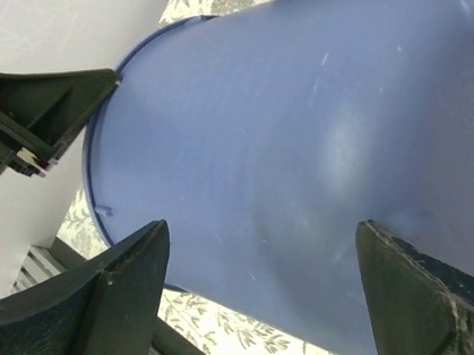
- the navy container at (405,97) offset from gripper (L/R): Right 0.050 m
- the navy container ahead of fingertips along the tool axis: 0.039 m
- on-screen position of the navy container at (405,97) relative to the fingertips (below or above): Above
